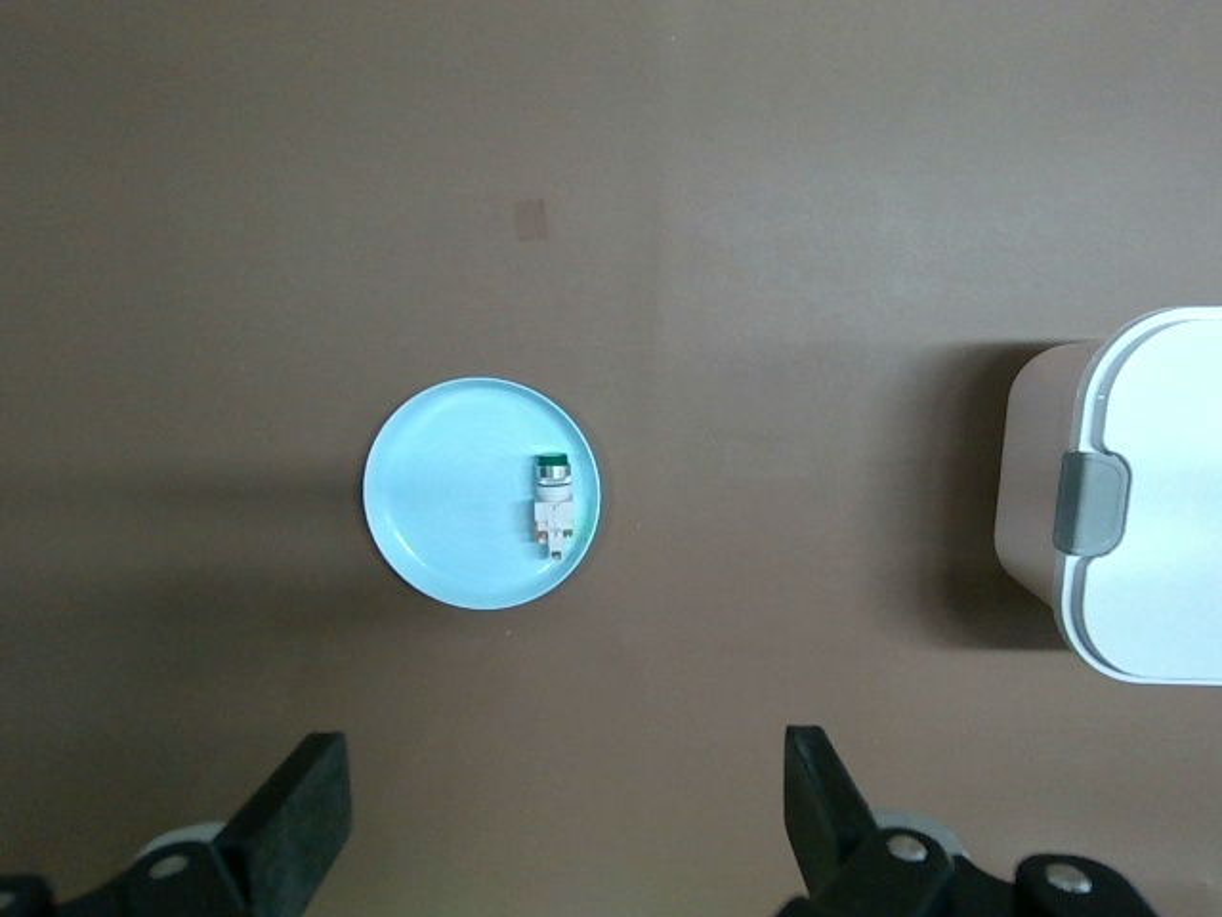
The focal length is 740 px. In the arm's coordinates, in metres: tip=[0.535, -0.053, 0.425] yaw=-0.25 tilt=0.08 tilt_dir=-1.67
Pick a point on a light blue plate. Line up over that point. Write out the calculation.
Light blue plate: pixel (451, 457)
Going straight down, the gripper lands at: (597, 452)
Gap right in the picture ≈ -0.116 m
Gap up in the picture ≈ -0.001 m
Picture right, in the arm's axes = (cos(yaw), sin(yaw)) = (cos(-0.25), sin(-0.25)) = (0.969, -0.247)
Picture up, in the arm's axes = (-sin(yaw), cos(yaw)) = (0.247, 0.969)
Move = gap right · picture right + gap up · picture up = -0.116 · (0.969, -0.247) + (-0.001) · (0.247, 0.969) = (-0.113, 0.028) m
New position = tip + move = (0.535, -0.053) + (-0.113, 0.028) = (0.422, -0.025) m
Length of the move = √((-0.113)² + 0.028²) = 0.116 m
Already lined up (within 0.02 m)? 0.116 ≥ 0.02, so no
